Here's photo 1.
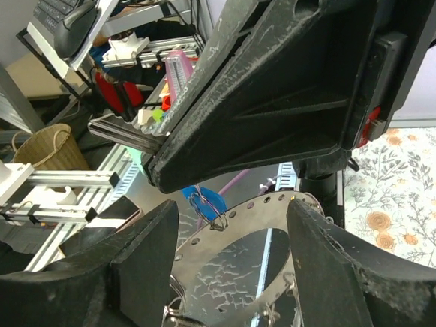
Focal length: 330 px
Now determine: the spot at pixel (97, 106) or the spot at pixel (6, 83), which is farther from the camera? Between the spot at pixel (97, 106) and the spot at pixel (6, 83), the object deeper in the scene is the spot at pixel (97, 106).
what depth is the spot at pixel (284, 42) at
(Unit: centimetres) In this image, the depth of the spot at pixel (284, 42) is roughly 10 cm.
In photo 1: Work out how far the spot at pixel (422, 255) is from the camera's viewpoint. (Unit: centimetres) The distance between the lens and the spot at pixel (422, 255) is 48 cm.
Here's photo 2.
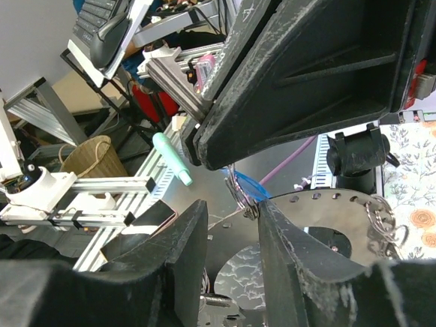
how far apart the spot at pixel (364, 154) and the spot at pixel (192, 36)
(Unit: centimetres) The direct distance between the spot at pixel (364, 154) and the spot at pixel (192, 36) works out to 125 cm.
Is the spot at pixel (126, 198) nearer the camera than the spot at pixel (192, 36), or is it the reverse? The nearer to the camera, of the spot at pixel (126, 198) and the spot at pixel (192, 36), is the spot at pixel (126, 198).
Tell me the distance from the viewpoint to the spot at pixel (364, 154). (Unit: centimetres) The spot at pixel (364, 154) appears at a camera distance of 48 cm.
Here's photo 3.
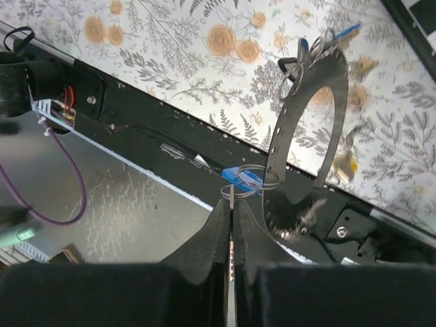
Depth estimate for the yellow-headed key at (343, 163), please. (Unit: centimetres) Looking through the camera, the yellow-headed key at (343, 163) is about 42 cm away.
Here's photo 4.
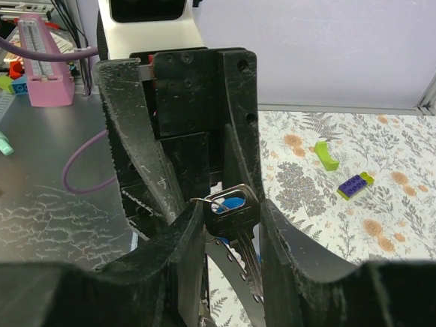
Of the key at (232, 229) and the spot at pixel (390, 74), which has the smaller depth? Looking at the key at (232, 229) and the spot at pixel (390, 74), the camera sits closer to the key at (232, 229).
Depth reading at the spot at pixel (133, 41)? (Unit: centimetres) From the viewpoint of this photo, the spot at pixel (133, 41) is 19 cm away.
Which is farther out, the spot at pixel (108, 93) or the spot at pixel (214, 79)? Given the spot at pixel (108, 93) and the spot at pixel (214, 79), the farther one from the lens is the spot at pixel (214, 79).
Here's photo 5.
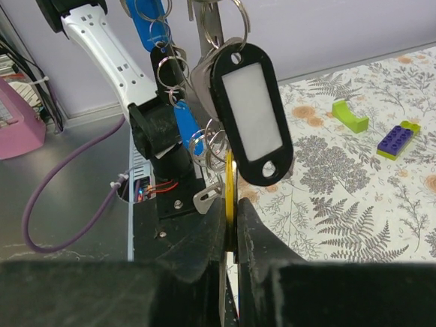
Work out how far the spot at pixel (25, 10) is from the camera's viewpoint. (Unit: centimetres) The spot at pixel (25, 10) has a depth from the camera of 65 cm.
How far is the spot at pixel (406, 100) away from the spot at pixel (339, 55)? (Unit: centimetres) The real-world distance between the spot at pixel (406, 100) and the spot at pixel (339, 55) is approximately 27 cm.
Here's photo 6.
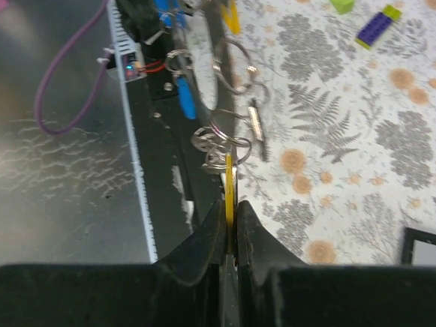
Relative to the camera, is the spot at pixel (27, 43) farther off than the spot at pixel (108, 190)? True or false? true
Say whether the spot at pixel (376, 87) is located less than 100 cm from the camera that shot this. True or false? true
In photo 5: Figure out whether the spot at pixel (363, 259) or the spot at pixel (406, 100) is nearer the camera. Of the two, the spot at pixel (406, 100) and the spot at pixel (363, 259), the one nearest the camera is the spot at pixel (363, 259).
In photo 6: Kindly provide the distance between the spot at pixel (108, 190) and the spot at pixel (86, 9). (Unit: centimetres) The segment joining the spot at pixel (108, 190) and the spot at pixel (86, 9) has a length of 38 cm.
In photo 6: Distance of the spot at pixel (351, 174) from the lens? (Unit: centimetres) The spot at pixel (351, 174) has a depth from the camera of 49 cm.
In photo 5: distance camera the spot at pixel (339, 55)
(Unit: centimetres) Along the camera's viewing axis, the spot at pixel (339, 55) is 84 cm out.
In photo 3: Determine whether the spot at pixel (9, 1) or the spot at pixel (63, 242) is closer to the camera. Looking at the spot at pixel (9, 1) and the spot at pixel (63, 242), what sits nearer the lens is the spot at pixel (9, 1).
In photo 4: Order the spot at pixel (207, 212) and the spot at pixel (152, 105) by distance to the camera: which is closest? Comparing the spot at pixel (207, 212) and the spot at pixel (152, 105), the smaller distance from the camera belongs to the spot at pixel (207, 212).
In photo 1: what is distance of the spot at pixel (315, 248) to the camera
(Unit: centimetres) By my estimate, the spot at pixel (315, 248) is 9 cm from the camera.
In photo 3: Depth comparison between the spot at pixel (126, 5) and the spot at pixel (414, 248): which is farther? Of the two, the spot at pixel (126, 5) and the spot at pixel (414, 248), the farther is the spot at pixel (126, 5).
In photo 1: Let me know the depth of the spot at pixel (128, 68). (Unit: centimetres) The depth of the spot at pixel (128, 68) is 142 cm.
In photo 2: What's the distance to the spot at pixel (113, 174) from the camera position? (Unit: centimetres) The spot at pixel (113, 174) lies at roughly 215 cm from the camera.
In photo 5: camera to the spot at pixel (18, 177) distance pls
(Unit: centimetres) In camera coordinates, the spot at pixel (18, 177) has a depth of 66 cm.
